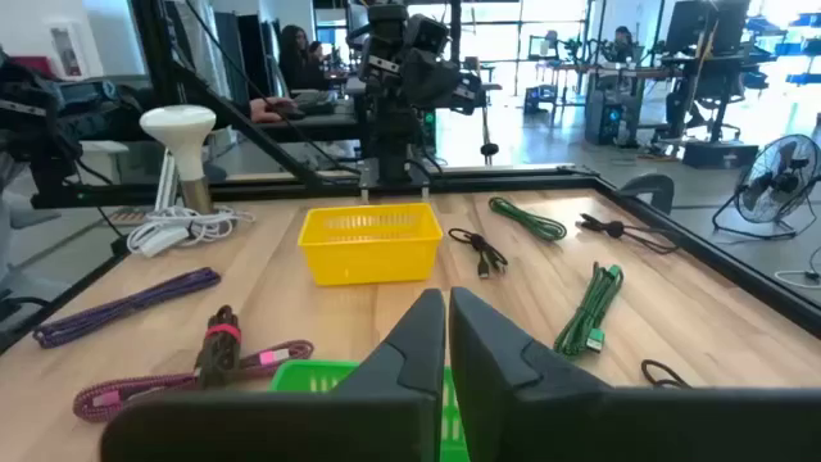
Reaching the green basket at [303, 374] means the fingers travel 7.5cm left, 11.6cm down and 11.4cm forward.
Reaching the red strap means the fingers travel 16.0cm left, 13.4cm down and 19.3cm forward.
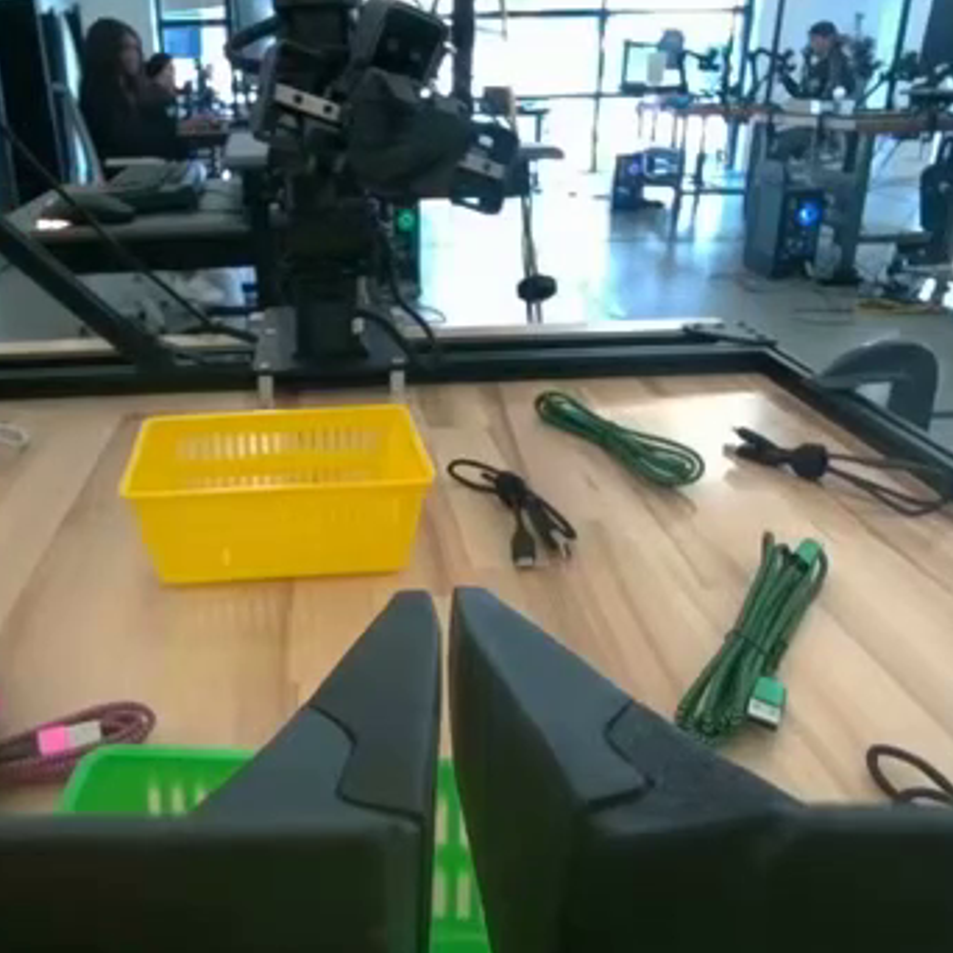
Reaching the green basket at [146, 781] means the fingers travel 7.1cm left, 11.7cm down and 11.3cm forward.
